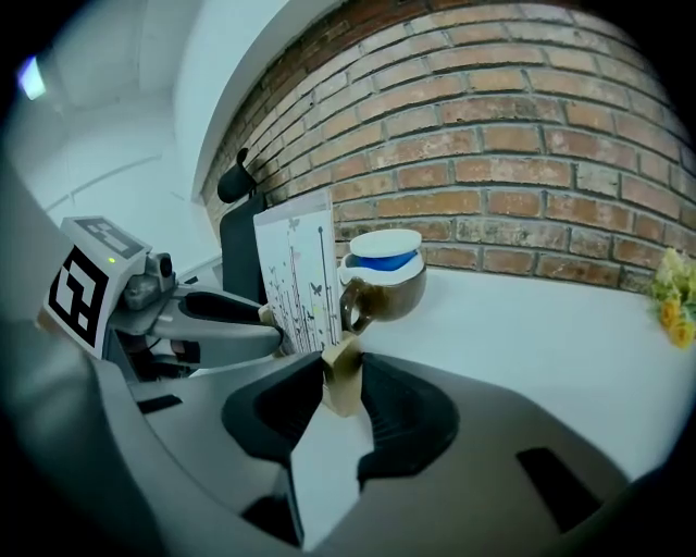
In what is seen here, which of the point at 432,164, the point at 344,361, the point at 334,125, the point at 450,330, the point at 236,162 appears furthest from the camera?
the point at 236,162

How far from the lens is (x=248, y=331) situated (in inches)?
4.39

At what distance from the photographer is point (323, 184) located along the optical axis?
446 mm

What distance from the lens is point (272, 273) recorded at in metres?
0.12

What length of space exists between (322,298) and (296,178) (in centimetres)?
54.9

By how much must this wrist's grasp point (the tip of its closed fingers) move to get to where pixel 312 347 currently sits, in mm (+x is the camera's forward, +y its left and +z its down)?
(11, 19, 2)

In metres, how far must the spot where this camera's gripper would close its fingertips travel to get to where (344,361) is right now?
0.009

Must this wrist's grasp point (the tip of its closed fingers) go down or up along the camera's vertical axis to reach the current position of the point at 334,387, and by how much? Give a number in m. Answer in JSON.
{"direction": "down", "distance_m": 0.024}

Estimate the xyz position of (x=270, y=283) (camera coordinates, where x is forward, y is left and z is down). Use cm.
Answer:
(12.9, 6.4, 0.6)

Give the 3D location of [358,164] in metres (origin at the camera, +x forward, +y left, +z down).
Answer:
(0.360, -0.027, -0.274)

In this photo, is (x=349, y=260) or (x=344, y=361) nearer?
(x=344, y=361)

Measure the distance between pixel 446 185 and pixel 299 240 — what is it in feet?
1.07

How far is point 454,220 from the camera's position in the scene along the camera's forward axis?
295mm

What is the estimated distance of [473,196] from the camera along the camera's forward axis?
9.88 inches

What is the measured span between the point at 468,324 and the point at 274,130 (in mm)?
757

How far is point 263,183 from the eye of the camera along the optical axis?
616 mm

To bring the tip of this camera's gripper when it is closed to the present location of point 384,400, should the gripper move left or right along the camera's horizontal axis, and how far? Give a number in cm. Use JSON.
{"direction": "right", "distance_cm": 2.6}

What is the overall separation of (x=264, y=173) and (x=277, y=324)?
0.71m

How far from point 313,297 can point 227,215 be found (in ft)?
2.83

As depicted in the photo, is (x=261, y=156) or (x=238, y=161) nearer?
(x=238, y=161)

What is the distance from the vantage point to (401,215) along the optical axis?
359 millimetres

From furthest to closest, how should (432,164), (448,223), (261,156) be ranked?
(261,156), (448,223), (432,164)

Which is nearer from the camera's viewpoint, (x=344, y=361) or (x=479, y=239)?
(x=344, y=361)

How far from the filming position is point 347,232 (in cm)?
47.8

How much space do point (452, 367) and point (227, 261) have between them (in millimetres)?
885

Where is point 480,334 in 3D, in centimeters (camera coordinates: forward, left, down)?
(13.2, -13.2, 5.8)

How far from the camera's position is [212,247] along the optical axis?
166.9 centimetres
